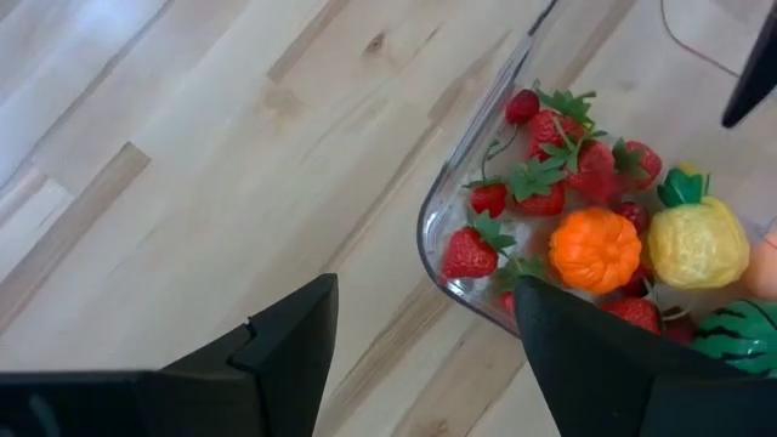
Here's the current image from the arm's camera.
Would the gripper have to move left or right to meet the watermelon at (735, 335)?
right

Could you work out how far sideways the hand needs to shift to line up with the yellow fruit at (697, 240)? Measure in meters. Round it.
0.16 m right

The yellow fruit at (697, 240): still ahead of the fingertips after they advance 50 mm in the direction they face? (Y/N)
Y

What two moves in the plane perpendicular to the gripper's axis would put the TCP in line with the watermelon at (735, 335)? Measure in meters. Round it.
0.18 m right, 0.07 m down

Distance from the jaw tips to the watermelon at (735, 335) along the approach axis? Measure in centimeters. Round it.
8 cm

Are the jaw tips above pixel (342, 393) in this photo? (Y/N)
Y

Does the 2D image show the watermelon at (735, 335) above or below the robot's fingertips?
below

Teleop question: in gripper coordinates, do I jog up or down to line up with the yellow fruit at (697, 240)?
down

